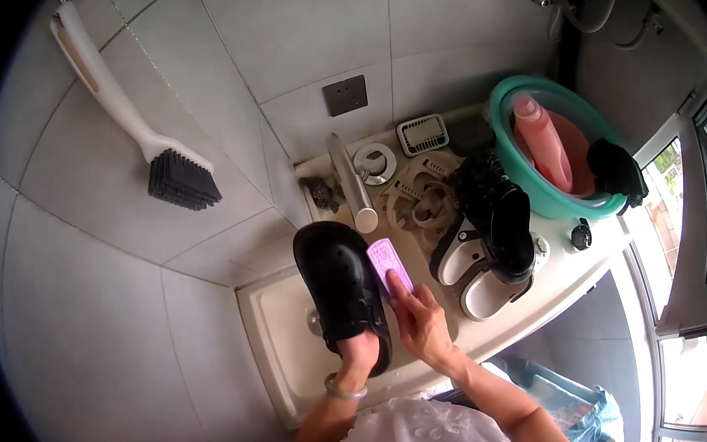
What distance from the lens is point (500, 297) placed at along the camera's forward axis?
18.21 inches

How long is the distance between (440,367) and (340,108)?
52.7cm

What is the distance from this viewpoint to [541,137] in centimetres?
39.7

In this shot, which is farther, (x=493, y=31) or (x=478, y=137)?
(x=478, y=137)

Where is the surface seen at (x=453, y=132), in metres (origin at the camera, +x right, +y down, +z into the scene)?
(0.276, -0.251, 0.658)

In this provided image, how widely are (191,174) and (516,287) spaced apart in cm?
58.7

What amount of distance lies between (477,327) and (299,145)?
579 millimetres

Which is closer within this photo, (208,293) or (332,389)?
(332,389)

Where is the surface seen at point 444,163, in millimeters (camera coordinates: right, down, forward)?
(210, -137, 568)

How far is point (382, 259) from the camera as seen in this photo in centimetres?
37.1

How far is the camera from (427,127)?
61.6cm

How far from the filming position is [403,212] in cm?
58.3

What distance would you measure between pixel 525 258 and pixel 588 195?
12.98 inches

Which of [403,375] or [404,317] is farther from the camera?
[403,375]

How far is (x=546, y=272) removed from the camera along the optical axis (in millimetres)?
481

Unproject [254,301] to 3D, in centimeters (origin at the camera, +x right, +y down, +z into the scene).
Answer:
(-23.4, 18.5, 55.6)

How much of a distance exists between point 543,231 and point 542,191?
14.5 cm

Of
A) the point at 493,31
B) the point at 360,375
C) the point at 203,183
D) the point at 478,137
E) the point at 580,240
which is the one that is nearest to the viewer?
the point at 203,183

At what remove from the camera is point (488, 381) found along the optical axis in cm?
29.8

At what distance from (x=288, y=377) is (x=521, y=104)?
30.17 inches

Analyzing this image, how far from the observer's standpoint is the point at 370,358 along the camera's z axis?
0.330m

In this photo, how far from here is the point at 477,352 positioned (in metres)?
0.458

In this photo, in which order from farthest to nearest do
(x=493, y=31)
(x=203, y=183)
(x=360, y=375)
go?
1. (x=493, y=31)
2. (x=360, y=375)
3. (x=203, y=183)
